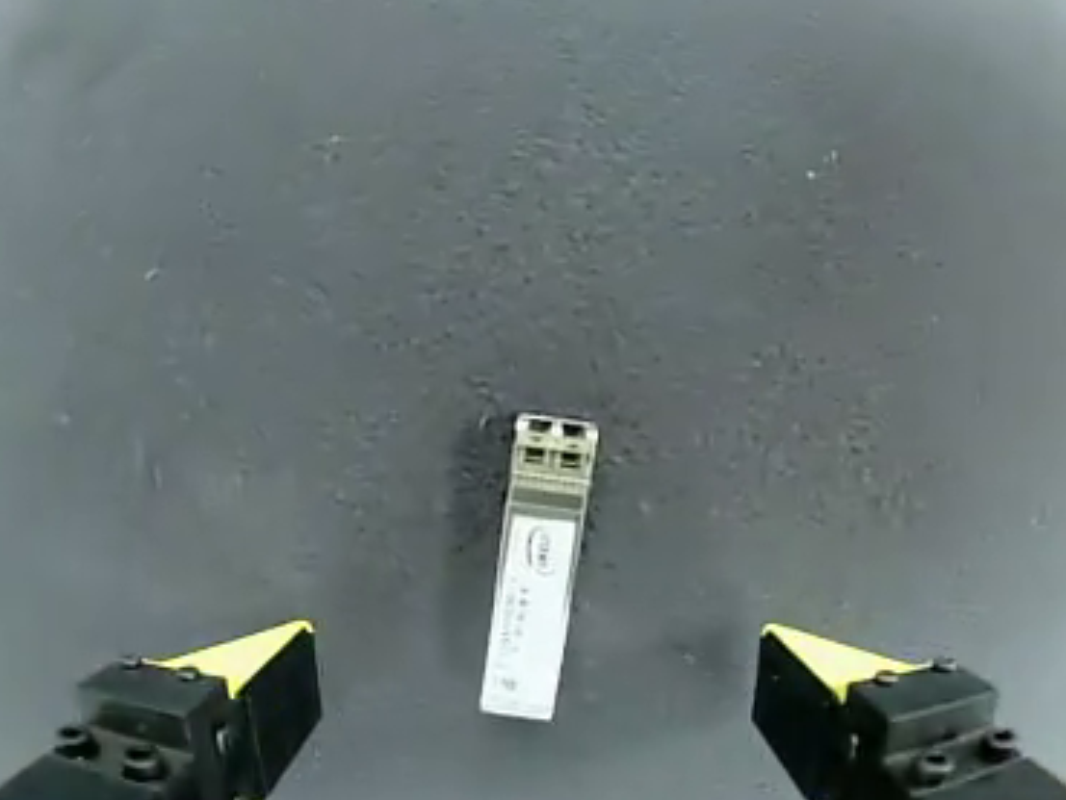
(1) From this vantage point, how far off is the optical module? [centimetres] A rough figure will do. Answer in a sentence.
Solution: The image puts the optical module at a depth of 10cm.
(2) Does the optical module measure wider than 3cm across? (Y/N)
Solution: N.
